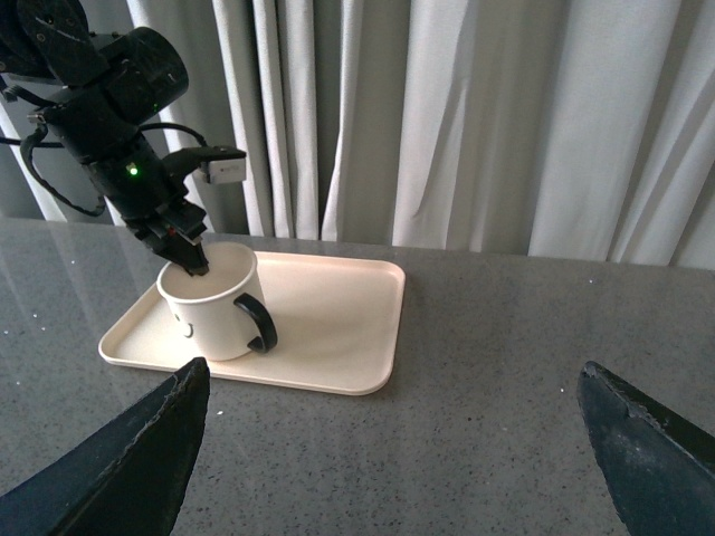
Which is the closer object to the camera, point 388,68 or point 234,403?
point 234,403

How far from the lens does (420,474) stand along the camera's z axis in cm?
34.4

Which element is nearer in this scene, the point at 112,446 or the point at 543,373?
the point at 112,446

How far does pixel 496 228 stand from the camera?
612 mm

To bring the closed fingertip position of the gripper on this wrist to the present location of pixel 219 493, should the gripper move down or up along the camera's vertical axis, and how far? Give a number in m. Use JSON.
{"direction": "down", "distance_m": 0.143}

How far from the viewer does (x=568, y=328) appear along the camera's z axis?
1.591 feet

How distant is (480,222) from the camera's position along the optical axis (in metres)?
0.595

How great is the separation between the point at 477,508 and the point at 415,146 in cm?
39.1

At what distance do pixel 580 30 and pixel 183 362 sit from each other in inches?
20.87

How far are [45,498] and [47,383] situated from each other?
1.501 ft

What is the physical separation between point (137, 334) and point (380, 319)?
0.881 ft

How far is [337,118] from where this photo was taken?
562 millimetres

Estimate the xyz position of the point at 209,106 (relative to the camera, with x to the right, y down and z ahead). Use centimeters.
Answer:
(-20.3, -22.8, 60.6)

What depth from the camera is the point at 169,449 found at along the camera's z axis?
3.17 inches

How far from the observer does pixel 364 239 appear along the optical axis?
667mm

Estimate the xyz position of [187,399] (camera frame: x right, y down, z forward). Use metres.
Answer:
(-0.033, 0.024, 0.086)

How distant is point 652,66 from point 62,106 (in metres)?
0.520

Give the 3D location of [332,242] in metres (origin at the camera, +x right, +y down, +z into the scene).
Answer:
(-0.038, -0.045, 0.659)

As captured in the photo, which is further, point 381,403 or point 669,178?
point 669,178

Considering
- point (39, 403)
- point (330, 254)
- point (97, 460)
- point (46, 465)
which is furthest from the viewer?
point (330, 254)

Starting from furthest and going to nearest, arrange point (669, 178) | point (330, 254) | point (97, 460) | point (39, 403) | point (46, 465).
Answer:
point (330, 254)
point (669, 178)
point (39, 403)
point (46, 465)
point (97, 460)

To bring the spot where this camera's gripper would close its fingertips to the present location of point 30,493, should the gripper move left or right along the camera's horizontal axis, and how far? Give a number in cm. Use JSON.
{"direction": "left", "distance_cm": 5.3}

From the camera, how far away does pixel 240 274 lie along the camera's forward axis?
0.461 metres

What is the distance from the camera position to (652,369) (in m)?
0.431

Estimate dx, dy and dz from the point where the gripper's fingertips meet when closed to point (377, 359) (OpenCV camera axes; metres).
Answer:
(0.011, 0.064, 0.349)

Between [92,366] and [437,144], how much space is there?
446mm

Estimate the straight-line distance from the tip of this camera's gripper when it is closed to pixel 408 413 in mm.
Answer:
311
